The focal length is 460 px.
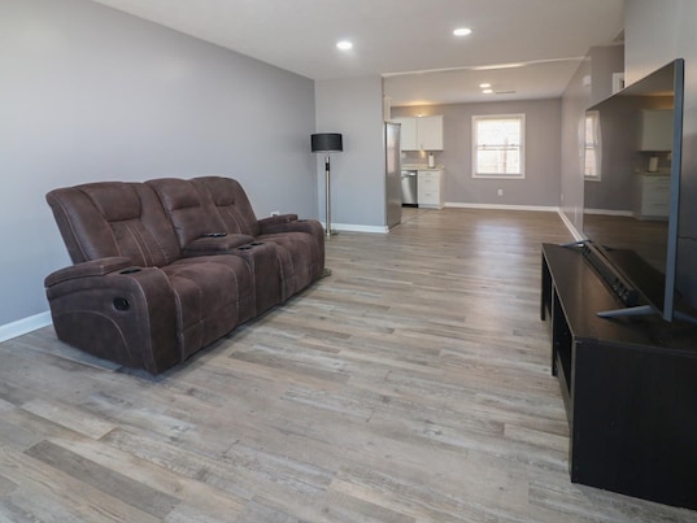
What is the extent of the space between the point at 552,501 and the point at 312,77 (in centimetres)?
617

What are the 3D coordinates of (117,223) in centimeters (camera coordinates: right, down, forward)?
(-153, -25, 300)

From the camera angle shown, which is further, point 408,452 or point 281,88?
point 281,88

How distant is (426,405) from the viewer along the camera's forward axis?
2142mm

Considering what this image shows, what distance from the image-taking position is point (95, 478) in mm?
1645

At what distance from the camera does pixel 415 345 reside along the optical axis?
2.81m

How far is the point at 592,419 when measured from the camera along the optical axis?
154 centimetres

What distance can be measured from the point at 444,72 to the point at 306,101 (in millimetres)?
1947

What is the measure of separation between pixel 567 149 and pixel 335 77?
151 inches

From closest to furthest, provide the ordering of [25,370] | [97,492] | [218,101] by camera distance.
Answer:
[97,492]
[25,370]
[218,101]

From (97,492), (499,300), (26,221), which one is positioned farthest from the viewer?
(499,300)

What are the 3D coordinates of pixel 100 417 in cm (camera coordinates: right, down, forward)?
(-112, 70, 205)

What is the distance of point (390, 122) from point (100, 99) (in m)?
4.30

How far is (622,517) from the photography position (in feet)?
4.79

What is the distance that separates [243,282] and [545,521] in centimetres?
215

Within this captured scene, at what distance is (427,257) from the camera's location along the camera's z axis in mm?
5205

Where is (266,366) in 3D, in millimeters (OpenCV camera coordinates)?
(-458, 588, 2560)

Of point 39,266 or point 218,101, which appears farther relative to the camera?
point 218,101

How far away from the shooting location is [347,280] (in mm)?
4301

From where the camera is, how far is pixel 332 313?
3426mm

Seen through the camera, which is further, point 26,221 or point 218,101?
point 218,101

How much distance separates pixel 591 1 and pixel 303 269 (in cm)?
306

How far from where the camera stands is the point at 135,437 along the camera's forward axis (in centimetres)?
189
